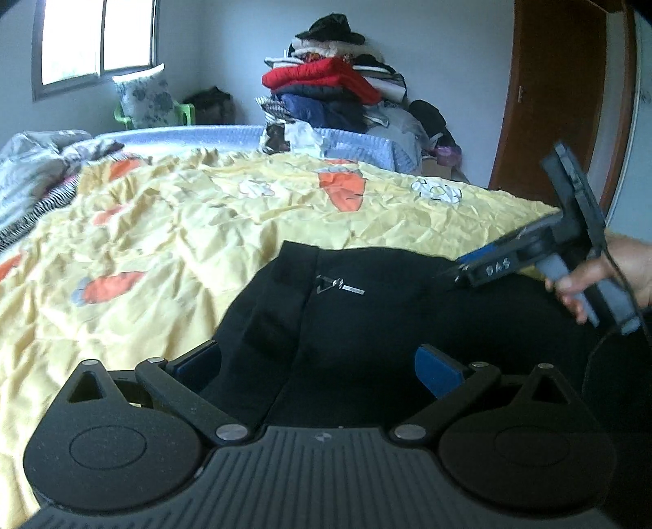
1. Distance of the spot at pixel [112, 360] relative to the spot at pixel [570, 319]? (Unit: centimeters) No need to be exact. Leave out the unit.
45
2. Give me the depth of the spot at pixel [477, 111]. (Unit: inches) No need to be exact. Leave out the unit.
75
